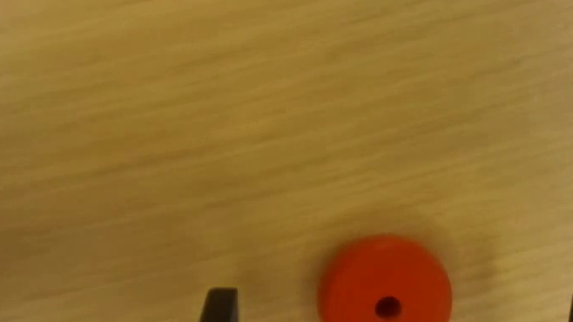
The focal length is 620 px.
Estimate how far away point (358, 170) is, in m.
0.17
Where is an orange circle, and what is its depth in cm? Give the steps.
Pixel: (384, 284)
Edges: (319, 300), (451, 300)
Span in pixels = 451 - 319 = 132 px
Physical span: about 3.6 cm
Depth = focal length * physical span / span in pixels = 620 * 3.6 / 132 = 16.9 cm
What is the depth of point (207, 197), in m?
0.16
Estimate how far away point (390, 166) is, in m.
0.17
